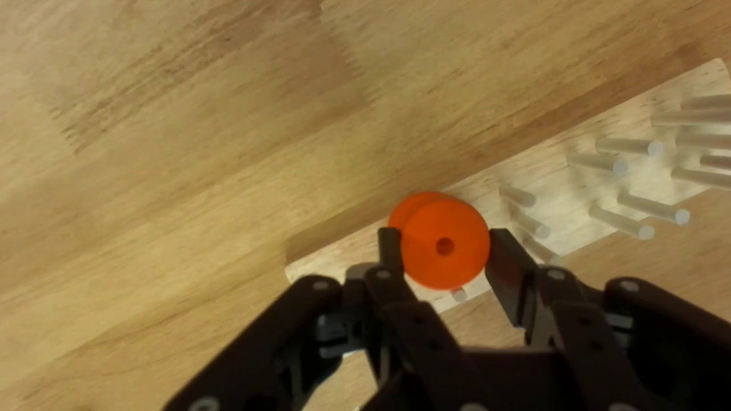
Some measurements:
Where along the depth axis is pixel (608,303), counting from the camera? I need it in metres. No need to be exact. Close to 0.12 metres.
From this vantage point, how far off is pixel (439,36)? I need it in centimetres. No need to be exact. It's roughly 19 centimetres from the lens.
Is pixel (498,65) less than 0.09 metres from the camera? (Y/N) N
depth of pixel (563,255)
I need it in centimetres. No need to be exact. Around 20 centimetres.
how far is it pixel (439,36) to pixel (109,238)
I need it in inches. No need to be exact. Just about 7 inches.
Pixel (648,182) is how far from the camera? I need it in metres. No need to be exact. About 0.19 metres from the camera.
